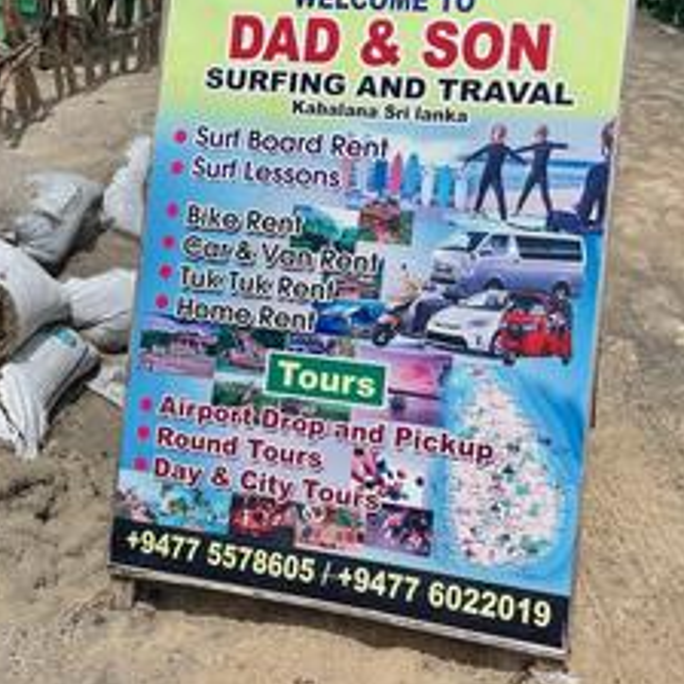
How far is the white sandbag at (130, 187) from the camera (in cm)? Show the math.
Edge pixels: (139, 135), (127, 236)
Physical size ≈ 37.5 cm
Size in pixels = √((139 − 127)² + (236 − 135)²) = 102 px
Focal length ≈ 1230 px
Depth = focal length × physical size / size in pixels = 1230 × 37.5 / 102 = 452.2 cm
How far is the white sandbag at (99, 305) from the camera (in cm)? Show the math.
Edge pixels: (111, 269), (111, 352)
Physical size ≈ 26.5 cm
Size in pixels = 352 − 269 = 83 px
Depth = focal length × physical size / size in pixels = 1230 × 26.5 / 83 = 392.7 cm
